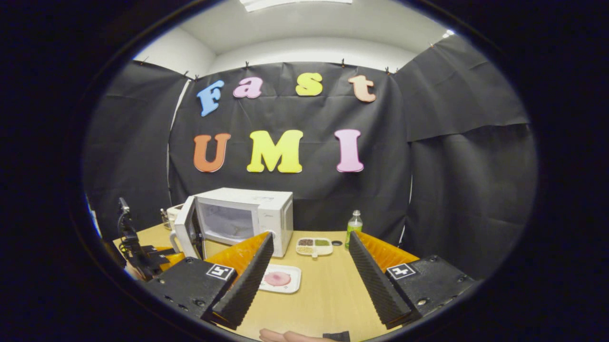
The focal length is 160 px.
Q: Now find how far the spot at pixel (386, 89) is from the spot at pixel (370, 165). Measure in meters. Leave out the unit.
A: 0.669
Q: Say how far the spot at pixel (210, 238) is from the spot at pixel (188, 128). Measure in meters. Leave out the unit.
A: 0.867
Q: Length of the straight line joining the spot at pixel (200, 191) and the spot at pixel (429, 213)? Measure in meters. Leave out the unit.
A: 1.453
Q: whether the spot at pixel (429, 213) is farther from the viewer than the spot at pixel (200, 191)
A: no
